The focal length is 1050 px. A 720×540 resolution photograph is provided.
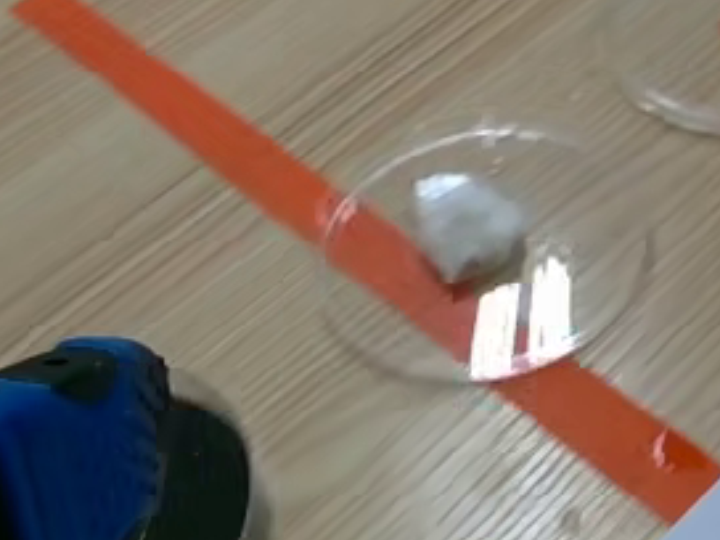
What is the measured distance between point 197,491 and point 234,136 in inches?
5.22

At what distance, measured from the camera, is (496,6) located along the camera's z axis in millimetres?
356

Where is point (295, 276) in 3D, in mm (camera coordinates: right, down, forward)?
(-18, 2, 296)

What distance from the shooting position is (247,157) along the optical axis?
335mm

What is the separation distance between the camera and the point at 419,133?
32.4cm

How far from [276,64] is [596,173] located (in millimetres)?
123

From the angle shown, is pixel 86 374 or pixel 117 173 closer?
pixel 86 374

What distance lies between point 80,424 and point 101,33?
0.325 metres

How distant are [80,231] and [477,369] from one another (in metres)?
0.138

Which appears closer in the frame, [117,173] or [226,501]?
[226,501]

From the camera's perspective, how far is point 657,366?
24.7cm

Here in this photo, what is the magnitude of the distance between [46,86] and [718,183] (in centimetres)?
23.5

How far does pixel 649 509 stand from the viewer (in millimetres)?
223

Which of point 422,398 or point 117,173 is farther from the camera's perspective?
point 117,173

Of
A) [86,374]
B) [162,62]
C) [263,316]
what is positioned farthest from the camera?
[162,62]

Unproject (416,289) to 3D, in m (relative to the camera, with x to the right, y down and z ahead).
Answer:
(0.016, 0.006, 0.282)

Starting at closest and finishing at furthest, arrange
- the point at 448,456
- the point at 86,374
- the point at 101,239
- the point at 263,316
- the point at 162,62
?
the point at 86,374, the point at 448,456, the point at 263,316, the point at 101,239, the point at 162,62

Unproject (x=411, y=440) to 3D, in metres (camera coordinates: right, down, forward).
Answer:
(0.013, 0.042, 0.250)

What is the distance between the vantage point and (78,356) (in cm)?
10.4

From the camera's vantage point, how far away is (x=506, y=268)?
27.9cm

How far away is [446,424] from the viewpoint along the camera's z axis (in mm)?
251

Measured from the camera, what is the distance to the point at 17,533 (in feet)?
0.298

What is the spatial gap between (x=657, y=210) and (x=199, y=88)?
16.3 cm
